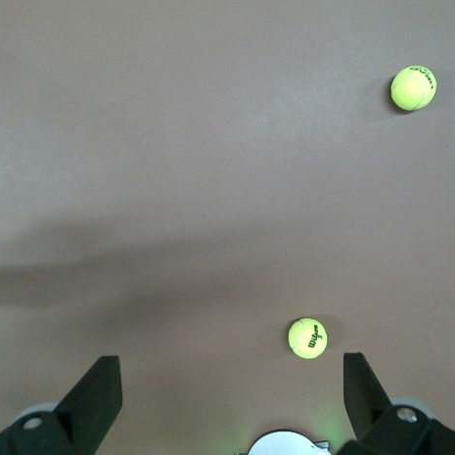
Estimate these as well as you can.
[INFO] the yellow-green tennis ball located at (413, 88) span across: 2.6 inches
